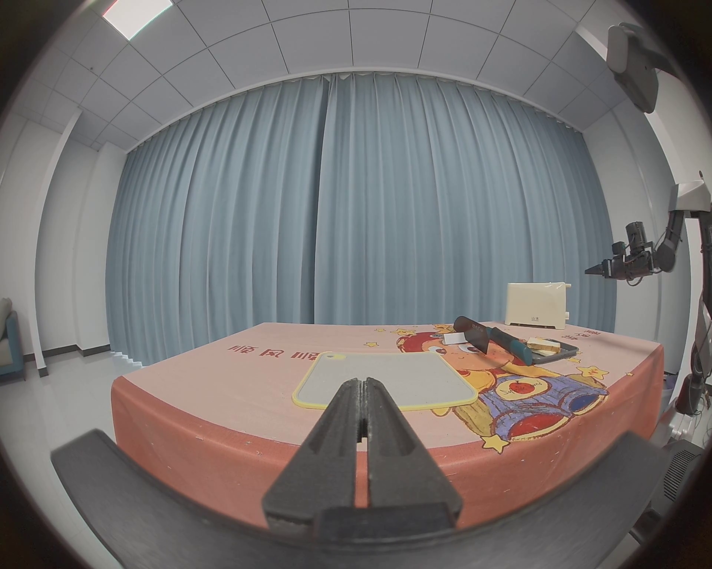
the spot at pixel (208,212) depth estimate = 125.0 centimeters
direct distance the spot at pixel (492,352)–the spot at pixel (517,236) = 127.9 centimeters
distance camera to the spot at pixel (481,218) = 116.0 centimeters
range to the spot at pixel (498,157) = 111.9 centimeters
depth order the spot at pixel (517,236) vs the spot at pixel (492,352) - farther = The spot at pixel (517,236)
point-to-point distance the spot at pixel (481,218)–the spot at pixel (208,212) = 205.6 centimeters
the spot at pixel (346,254) depth estimate = 118.6 centimeters
